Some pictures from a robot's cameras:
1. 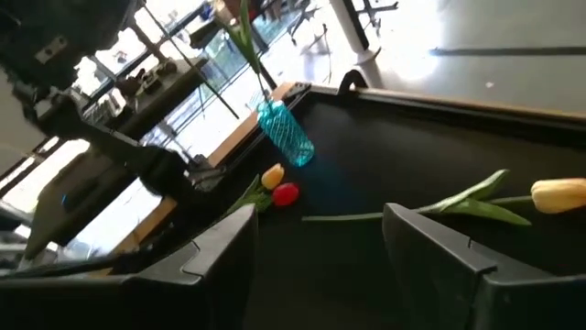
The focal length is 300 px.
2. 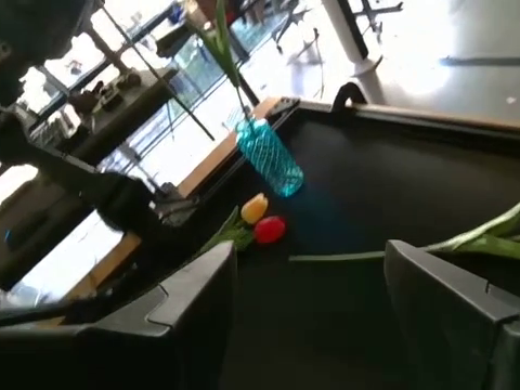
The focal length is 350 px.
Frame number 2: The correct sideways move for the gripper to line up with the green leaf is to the right.
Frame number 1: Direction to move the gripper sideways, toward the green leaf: right.
